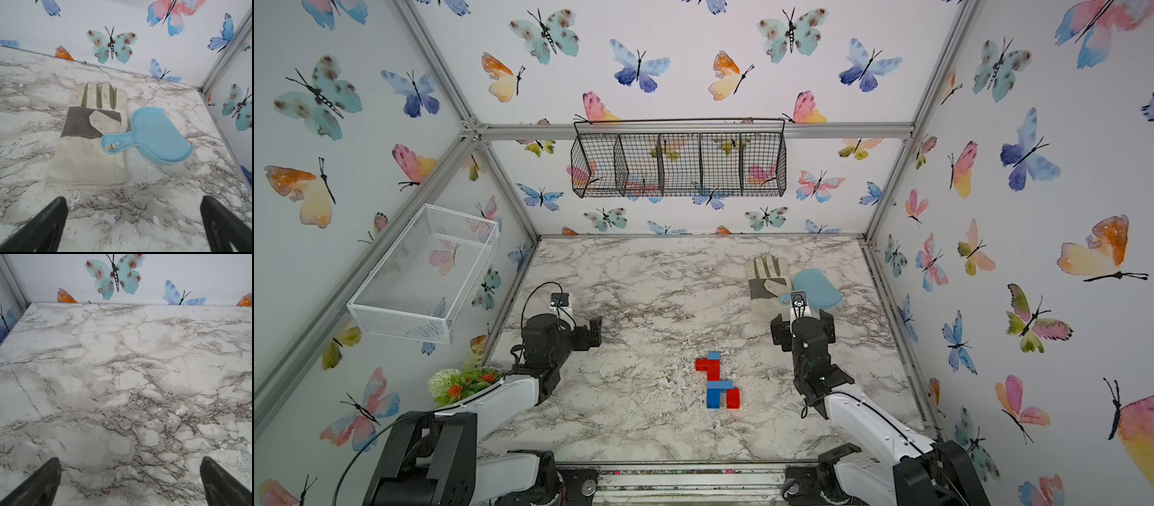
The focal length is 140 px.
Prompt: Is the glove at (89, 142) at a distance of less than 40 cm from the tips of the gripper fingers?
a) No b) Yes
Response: b

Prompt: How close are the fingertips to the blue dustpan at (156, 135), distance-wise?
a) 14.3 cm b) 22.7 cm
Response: b

